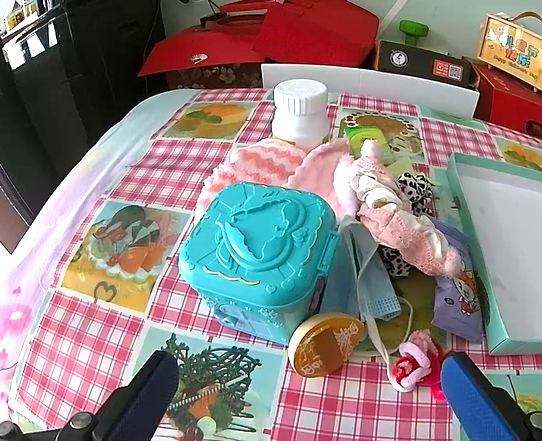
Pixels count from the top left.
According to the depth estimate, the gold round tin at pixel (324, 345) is 7 inches from the camera.
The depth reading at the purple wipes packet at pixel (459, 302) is 7 inches.
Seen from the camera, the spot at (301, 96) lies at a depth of 11 inches.
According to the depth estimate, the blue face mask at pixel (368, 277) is 8 inches from the camera.
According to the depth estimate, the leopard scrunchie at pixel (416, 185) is 9 inches from the camera.
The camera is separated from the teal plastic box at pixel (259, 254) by 6 inches.
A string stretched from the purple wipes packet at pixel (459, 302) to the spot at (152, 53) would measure 31 inches.
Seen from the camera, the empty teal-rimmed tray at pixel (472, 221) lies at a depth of 9 inches.
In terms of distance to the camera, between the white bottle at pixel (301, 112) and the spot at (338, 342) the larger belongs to the white bottle at pixel (301, 112).
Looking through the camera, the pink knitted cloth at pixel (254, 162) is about 11 inches away.
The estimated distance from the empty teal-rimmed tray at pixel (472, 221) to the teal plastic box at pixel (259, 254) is 8 inches.
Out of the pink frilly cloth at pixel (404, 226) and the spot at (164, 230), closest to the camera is the pink frilly cloth at pixel (404, 226).
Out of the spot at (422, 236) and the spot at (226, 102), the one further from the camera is the spot at (226, 102).
